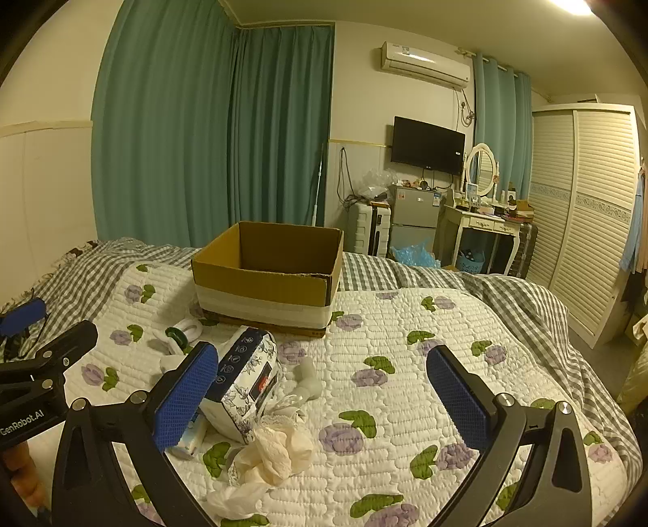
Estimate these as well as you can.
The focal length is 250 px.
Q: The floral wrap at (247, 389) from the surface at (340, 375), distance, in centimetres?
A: Approximately 14.3 cm
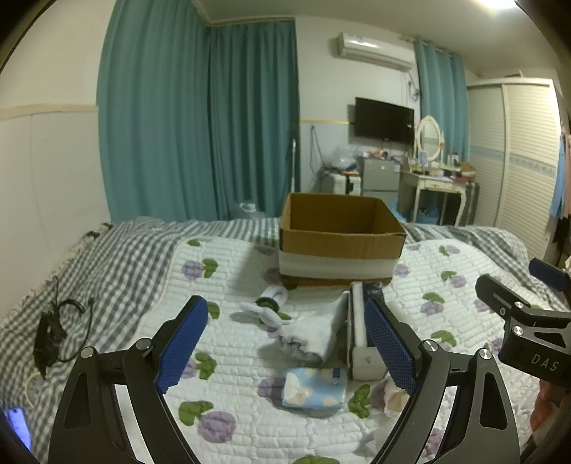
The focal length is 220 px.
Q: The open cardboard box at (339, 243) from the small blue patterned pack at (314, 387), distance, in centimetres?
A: Approximately 21.1 cm
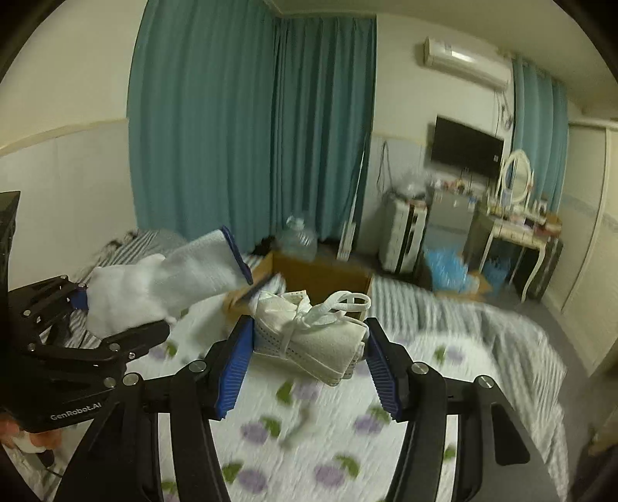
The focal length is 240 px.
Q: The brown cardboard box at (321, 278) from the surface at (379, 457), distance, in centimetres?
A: Approximately 35.6 cm
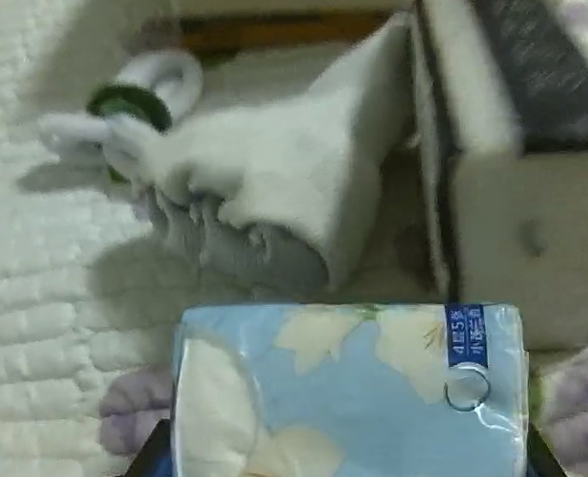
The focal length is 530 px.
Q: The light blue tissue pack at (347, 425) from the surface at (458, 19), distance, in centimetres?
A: Approximately 11.9 cm
